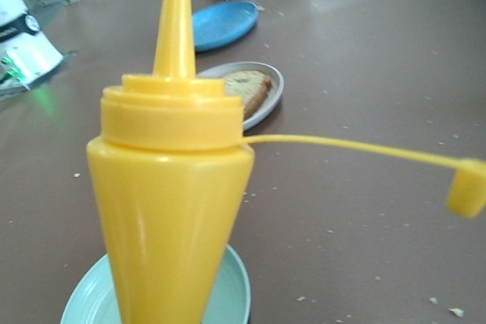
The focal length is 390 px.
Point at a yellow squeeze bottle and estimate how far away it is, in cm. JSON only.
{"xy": [169, 162], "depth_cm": 8.8}
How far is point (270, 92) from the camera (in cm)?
59.4
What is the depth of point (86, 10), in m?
1.390
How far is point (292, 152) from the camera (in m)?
0.510
